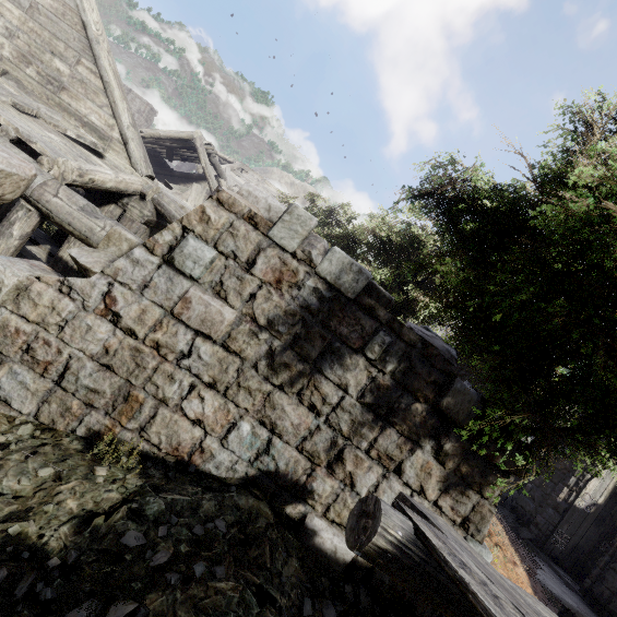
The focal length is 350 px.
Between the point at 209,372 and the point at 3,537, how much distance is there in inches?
73.3

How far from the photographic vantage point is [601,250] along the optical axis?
8.44ft

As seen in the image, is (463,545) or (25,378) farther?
(25,378)

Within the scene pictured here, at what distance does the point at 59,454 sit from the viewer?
3.34m

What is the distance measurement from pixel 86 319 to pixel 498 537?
914 cm

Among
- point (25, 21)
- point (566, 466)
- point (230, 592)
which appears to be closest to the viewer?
point (230, 592)

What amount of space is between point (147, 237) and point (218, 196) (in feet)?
18.8

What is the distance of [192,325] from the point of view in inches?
144

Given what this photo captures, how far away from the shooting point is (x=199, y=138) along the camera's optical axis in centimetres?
1673

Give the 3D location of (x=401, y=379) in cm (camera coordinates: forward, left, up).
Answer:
(391, -104, -78)

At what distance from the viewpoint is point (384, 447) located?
3961mm

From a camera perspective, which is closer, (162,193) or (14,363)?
(14,363)

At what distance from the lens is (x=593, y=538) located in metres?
10.4

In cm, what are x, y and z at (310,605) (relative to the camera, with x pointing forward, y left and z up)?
(330, -2, -270)

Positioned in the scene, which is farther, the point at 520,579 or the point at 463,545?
the point at 520,579

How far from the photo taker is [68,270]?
763 cm

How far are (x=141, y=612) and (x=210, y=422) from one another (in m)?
1.63

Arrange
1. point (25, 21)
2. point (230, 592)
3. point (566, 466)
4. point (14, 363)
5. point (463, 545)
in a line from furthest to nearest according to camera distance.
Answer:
point (566, 466), point (25, 21), point (14, 363), point (230, 592), point (463, 545)

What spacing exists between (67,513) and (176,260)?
227 centimetres

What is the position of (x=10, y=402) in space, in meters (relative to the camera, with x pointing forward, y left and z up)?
(3.62, 3.01, -0.94)

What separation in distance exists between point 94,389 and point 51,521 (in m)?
1.30

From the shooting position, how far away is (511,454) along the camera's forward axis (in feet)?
12.9

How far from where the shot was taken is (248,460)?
152 inches
